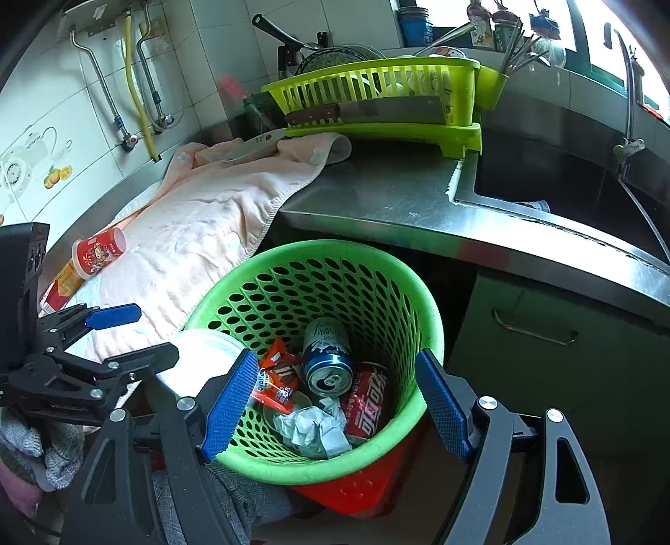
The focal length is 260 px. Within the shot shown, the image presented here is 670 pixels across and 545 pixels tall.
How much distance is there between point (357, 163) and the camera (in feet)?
1.317

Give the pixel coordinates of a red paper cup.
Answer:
(99,252)

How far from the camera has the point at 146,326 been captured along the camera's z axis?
251 mm

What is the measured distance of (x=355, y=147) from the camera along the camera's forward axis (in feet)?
1.522

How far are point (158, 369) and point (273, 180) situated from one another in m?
0.329

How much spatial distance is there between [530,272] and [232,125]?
79.3cm

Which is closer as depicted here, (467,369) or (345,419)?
(345,419)

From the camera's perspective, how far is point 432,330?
200mm

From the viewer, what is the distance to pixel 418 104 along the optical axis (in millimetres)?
306

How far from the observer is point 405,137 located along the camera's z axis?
1.271 ft

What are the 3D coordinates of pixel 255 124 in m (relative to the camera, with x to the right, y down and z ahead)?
(-0.234, -0.479, 0.635)

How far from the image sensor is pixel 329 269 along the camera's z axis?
32.9 cm

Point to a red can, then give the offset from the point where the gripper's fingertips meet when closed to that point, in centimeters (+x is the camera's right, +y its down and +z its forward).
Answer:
(369, 400), offset (4.4, 11.4, 18.1)

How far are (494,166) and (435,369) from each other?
0.687 meters

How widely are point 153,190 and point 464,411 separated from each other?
2.656 feet

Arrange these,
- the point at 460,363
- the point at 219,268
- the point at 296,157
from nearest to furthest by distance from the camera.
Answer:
the point at 219,268
the point at 460,363
the point at 296,157

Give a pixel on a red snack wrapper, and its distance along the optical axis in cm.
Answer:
(279, 377), 32.8 cm

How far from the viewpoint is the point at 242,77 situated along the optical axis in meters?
0.580

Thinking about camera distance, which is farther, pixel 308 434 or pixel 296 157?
pixel 296 157

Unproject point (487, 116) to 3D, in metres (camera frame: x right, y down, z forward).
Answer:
(0.392, -0.431, 0.467)
